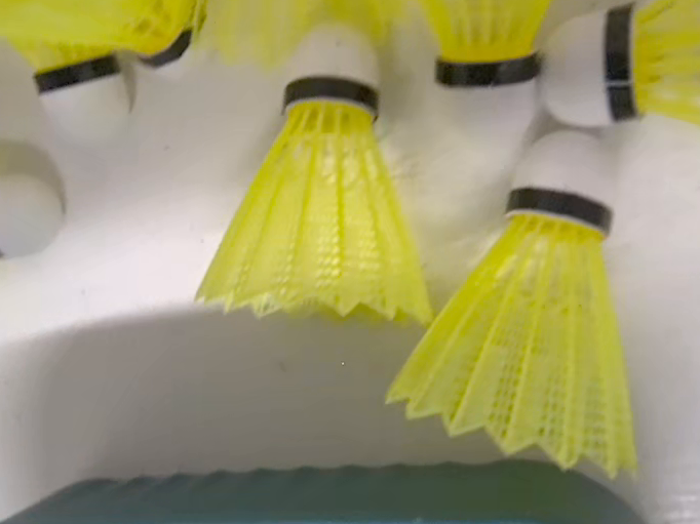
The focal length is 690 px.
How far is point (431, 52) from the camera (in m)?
0.20
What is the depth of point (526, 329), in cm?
16.5
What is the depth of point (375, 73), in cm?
18.9
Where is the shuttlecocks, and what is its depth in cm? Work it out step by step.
Location: (319, 220)
Endpoints: (313, 311), (325, 26)
Apparent size = sqrt((325 - 313)^2 + (311 - 26)^2) = 285 px
Real size: about 7.2 cm
Distance from the camera = focal length * real size / apparent size = 690 * 7.2 / 285 = 17.4 cm
